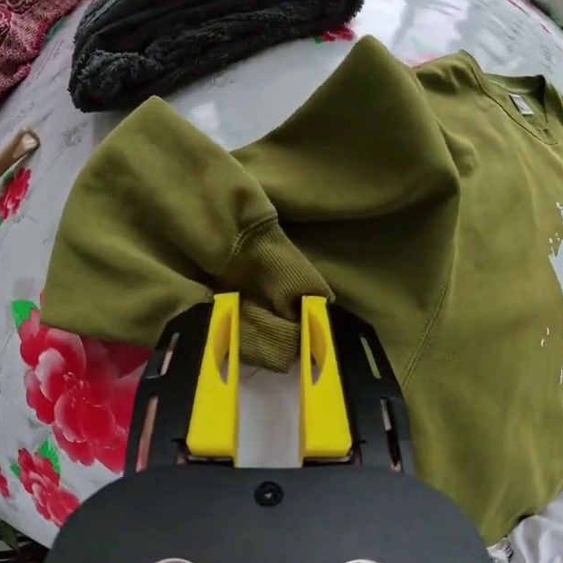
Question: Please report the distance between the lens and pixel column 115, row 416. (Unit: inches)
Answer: 6.7 in

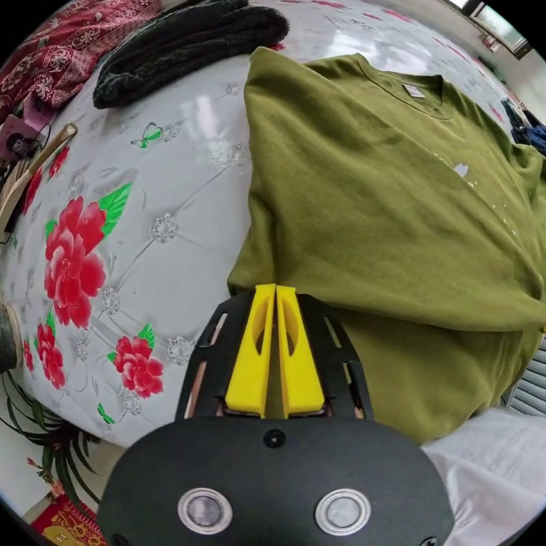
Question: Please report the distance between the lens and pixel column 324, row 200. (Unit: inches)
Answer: 6.4 in

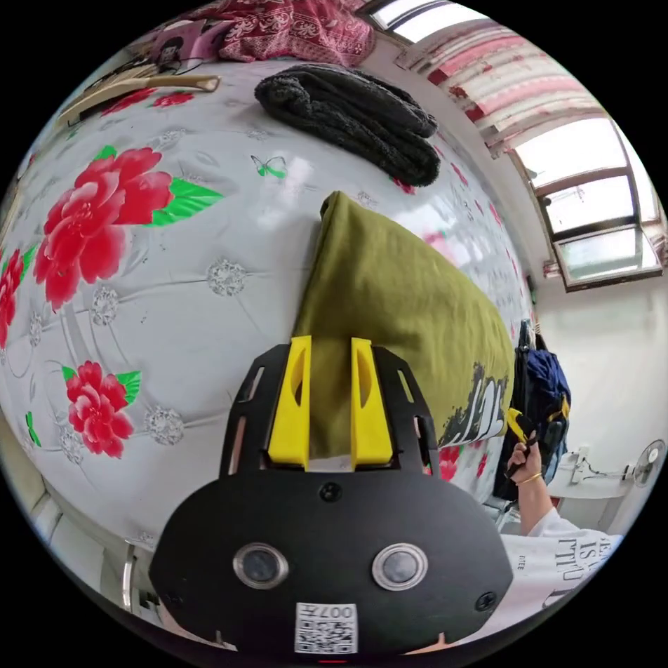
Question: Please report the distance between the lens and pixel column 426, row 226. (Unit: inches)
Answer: 12.9 in

